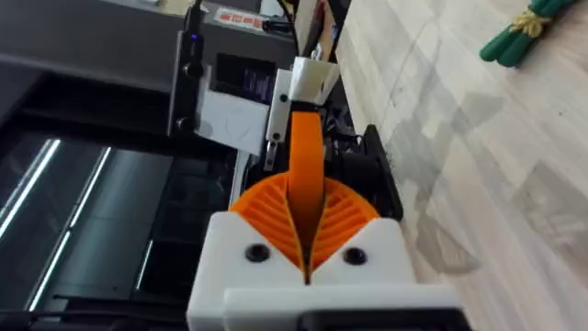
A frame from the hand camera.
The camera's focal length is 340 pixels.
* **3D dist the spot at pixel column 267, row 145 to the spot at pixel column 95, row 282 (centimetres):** 288
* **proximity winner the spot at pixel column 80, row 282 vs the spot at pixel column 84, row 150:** spot at pixel column 80, row 282
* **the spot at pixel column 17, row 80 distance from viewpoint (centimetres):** 313
